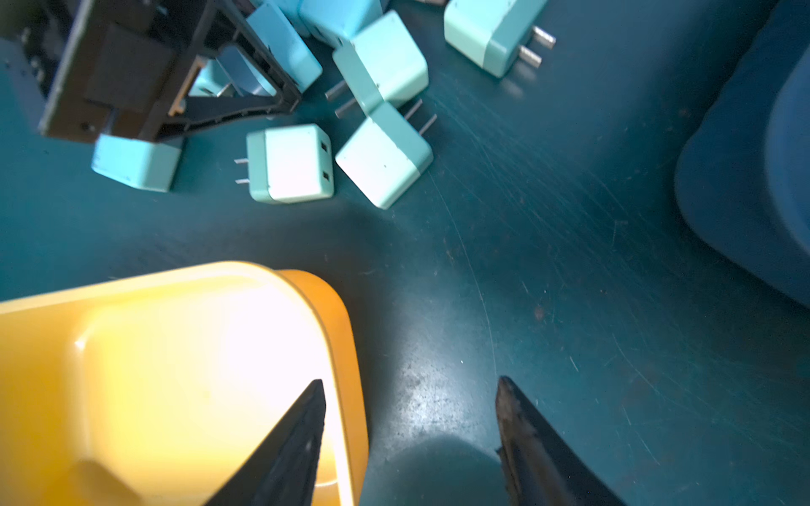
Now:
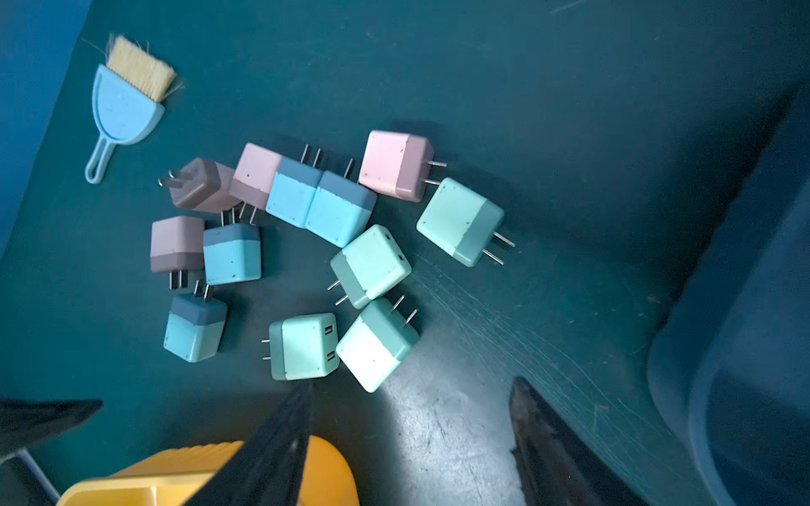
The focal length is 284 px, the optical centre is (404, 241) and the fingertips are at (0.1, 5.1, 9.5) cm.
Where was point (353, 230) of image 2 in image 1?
[366, 15]
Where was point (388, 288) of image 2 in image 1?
[403, 95]
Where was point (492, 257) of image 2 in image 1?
[530, 54]
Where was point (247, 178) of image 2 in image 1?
out of view
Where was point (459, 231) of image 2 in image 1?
[499, 11]
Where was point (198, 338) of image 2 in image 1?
[145, 158]
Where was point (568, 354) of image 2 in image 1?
[593, 171]
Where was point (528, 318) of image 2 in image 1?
[555, 135]
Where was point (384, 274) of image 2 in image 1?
[402, 65]
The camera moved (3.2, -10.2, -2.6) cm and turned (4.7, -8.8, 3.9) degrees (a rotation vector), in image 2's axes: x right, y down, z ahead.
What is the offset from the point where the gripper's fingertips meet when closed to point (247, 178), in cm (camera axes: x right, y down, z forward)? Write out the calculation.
Same point in image 1: out of view, so can't triangulate
Estimated depth: about 23.4 cm
Right of the camera: about -13.0 cm
Down from the camera: about -4.8 cm
From the fingertips = (right, down, depth) - fingertips = (-13.0, -4.8, 23.4) - (0.1, 5.1, 9.5) = (-13.1, -9.9, 13.9) cm
Would closing now pinch that exact spot? no
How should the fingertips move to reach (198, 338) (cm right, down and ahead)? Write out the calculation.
Same point in image 1: (145, 158)
Lens distortion: small, but non-square pixels can throw off triangulation
Estimated depth: about 24.0 cm
Right of the camera: about -17.4 cm
Down from the camera: about 7.7 cm
From the fingertips = (right, down, depth) - fingertips = (-17.4, 7.7, 24.0) - (0.1, 5.1, 9.5) = (-17.5, 2.6, 14.5) cm
Would closing now pinch that exact spot? no
